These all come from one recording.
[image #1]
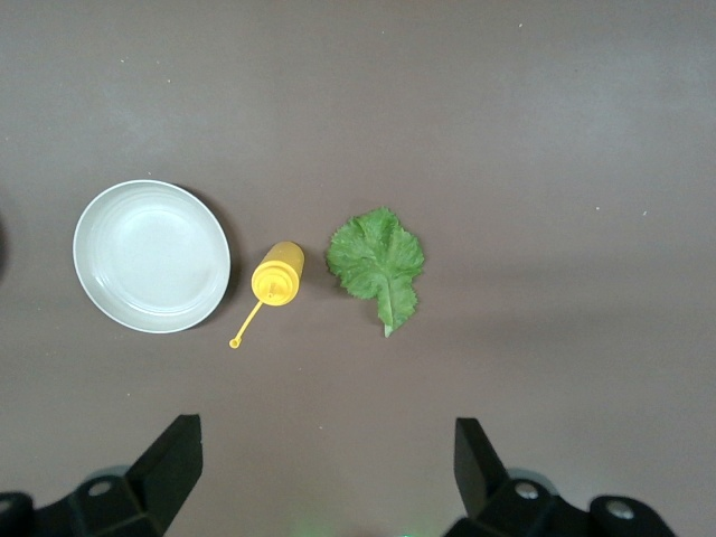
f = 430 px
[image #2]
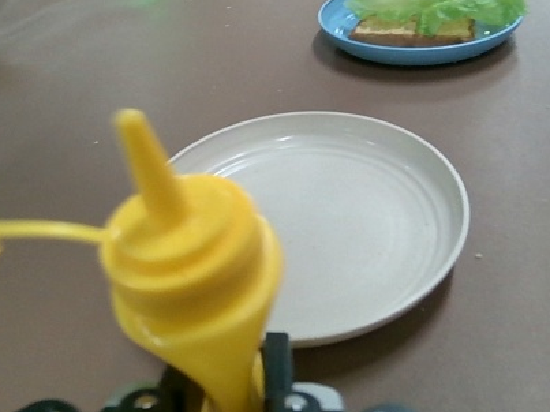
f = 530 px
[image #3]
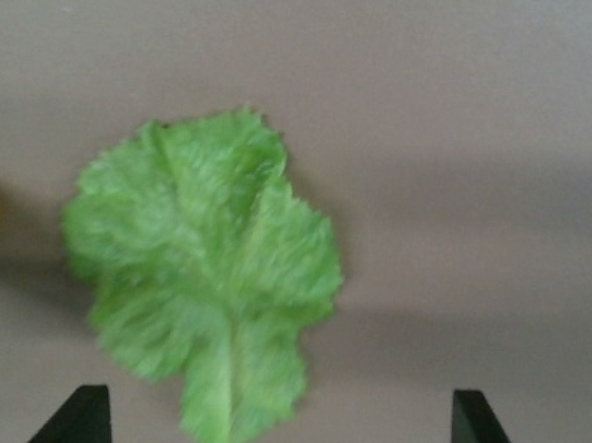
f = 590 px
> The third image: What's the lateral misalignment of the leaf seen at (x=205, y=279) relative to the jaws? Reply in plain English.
I'd say 3.9 cm left.
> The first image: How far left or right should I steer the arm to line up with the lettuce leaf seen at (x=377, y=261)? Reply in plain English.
Best guess: 3.5 cm right.
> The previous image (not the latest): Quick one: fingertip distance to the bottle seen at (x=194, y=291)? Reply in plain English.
6.0 cm away.
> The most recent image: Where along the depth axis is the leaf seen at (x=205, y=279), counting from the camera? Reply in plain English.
Looks like 24.8 cm.
